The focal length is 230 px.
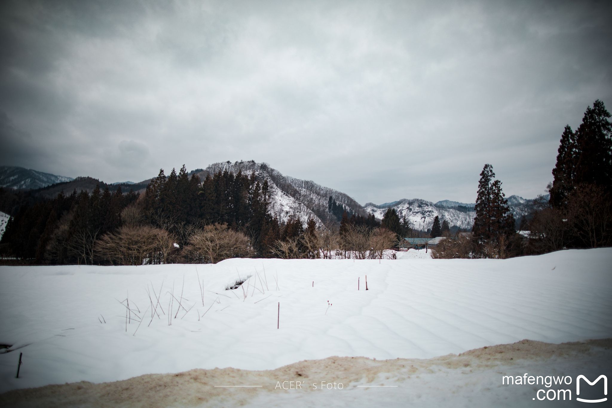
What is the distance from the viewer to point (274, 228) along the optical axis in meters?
41.5

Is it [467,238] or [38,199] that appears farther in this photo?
[38,199]

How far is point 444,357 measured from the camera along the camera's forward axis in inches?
128

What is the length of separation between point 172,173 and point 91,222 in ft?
47.1

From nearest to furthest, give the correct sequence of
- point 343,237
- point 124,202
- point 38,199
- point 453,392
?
point 453,392 → point 343,237 → point 124,202 → point 38,199

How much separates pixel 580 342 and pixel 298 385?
4.38m

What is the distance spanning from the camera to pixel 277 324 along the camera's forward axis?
15.7ft

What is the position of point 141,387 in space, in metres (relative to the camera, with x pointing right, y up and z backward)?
(-1.76, -1.97, -2.51)

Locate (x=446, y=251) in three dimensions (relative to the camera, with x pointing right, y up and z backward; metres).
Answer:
(17.78, -6.02, -29.62)

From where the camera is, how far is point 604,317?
5.02m

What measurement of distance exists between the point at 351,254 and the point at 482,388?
32.9 metres

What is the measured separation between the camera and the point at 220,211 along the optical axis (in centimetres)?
4550

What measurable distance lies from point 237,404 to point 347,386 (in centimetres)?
115

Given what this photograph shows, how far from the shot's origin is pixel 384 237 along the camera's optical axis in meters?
30.8

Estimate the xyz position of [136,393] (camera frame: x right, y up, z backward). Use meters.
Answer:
(-1.73, -1.93, -2.38)

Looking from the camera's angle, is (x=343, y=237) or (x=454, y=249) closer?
(x=454, y=249)

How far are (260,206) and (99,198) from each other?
2632 centimetres

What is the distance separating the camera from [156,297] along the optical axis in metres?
7.53

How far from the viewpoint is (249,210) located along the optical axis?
51.4 m

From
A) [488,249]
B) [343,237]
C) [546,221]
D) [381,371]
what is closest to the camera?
[381,371]

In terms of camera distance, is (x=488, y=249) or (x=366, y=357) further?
(x=488, y=249)

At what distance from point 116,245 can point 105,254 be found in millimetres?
6305

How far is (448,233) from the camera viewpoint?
3666 centimetres
